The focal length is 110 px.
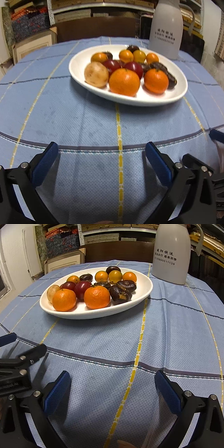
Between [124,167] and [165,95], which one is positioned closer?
[124,167]

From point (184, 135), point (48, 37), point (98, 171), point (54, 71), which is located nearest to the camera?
point (98, 171)

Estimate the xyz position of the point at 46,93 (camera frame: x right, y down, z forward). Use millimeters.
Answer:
(-132, -40, 184)

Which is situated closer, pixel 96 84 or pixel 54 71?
pixel 96 84

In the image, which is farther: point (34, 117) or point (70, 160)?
point (34, 117)

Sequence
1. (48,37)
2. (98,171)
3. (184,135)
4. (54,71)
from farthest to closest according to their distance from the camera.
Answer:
(48,37) > (54,71) > (184,135) > (98,171)

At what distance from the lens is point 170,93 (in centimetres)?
18.1

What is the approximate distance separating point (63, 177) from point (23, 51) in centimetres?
139.8

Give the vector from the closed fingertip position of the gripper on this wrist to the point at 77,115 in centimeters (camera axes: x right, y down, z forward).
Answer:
(-3.9, -3.1, 2.3)

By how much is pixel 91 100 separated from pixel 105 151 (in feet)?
0.291

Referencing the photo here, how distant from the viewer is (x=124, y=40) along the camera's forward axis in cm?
45.6

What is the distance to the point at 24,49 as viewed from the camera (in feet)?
2.446

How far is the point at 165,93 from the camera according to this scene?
18.2 cm

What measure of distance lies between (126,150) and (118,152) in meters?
0.010

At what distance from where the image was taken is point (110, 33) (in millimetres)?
875

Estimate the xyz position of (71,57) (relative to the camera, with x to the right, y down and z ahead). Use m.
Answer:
(-0.132, -0.186, 0.302)

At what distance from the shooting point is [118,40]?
17.50 inches

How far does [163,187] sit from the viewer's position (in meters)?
0.092

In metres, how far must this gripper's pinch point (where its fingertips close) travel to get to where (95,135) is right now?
0.011

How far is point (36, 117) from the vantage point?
0.477 feet

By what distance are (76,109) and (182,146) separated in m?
0.174

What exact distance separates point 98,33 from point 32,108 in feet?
3.509

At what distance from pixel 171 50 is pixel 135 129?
37.9 cm

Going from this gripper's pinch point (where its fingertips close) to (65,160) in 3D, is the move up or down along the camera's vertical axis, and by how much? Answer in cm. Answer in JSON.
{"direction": "down", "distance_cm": 2.3}

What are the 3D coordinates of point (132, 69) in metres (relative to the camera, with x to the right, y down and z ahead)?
(0.037, -0.073, 0.170)

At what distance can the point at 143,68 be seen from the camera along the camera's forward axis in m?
0.197

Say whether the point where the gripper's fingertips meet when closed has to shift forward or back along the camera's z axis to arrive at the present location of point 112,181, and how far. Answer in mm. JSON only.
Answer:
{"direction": "back", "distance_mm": 30}
